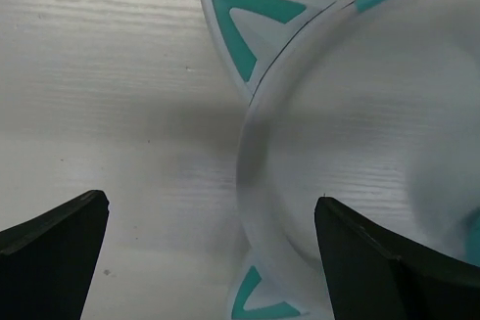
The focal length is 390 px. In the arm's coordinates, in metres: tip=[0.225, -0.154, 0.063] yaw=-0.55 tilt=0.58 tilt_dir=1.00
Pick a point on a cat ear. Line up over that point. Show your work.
Cat ear: pixel (254, 18)
Spot straight below the gripper: (212, 160)
Offset right in the picture ≈ 0.018 m
Offset up in the picture ≈ 0.068 m
Picture right, in the arm's axes = (cos(yaw), sin(yaw)) = (cos(-0.55), sin(-0.55)) = (0.853, -0.523)
Picture up, in the arm's axes = (-sin(yaw), cos(yaw)) = (0.523, 0.853)
Move = offset right × picture right + offset up × picture up = 0.018 × (0.853, -0.523) + 0.068 × (0.523, 0.853) = (0.051, 0.049) m
Goal = tip + move = (0.225, -0.154) + (0.051, 0.049) = (0.276, -0.105) m
Distance to move = √(0.051² + 0.049²) = 0.071 m
Lined up already (within 0.02 m)? 0.071 ≥ 0.02, so no
